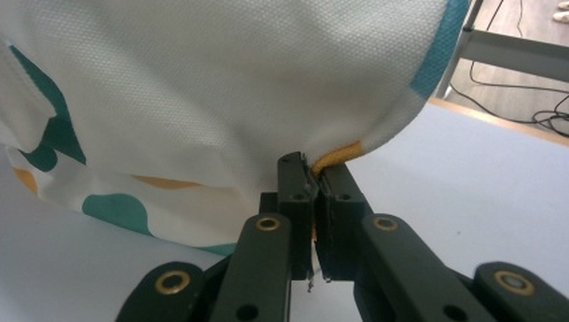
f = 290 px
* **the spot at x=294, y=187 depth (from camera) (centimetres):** 9
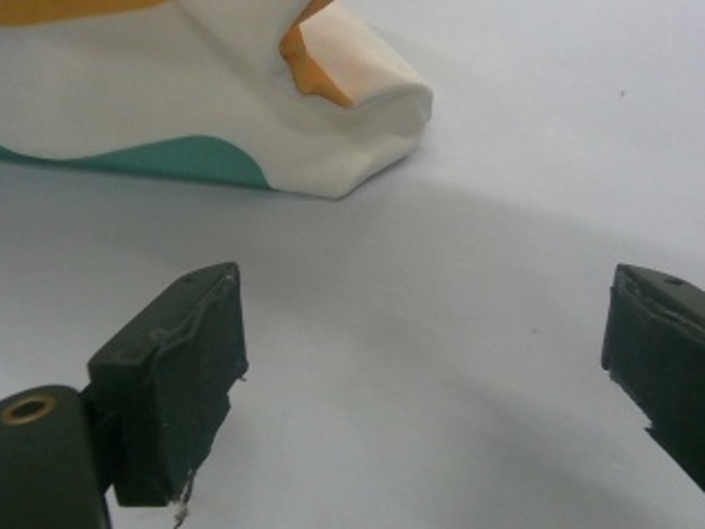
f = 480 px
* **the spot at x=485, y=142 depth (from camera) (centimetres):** 19
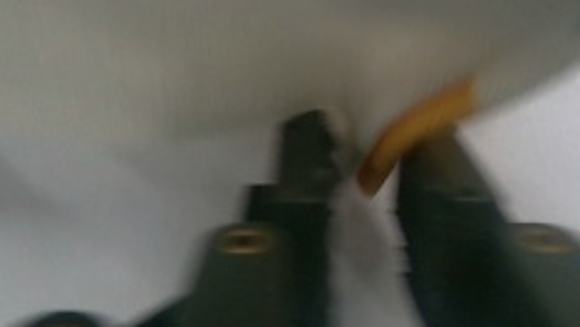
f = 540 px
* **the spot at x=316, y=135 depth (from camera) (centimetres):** 10
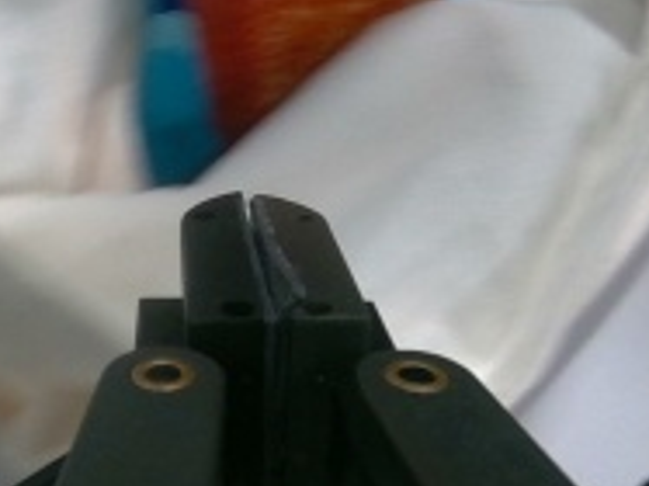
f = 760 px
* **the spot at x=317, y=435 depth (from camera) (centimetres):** 9
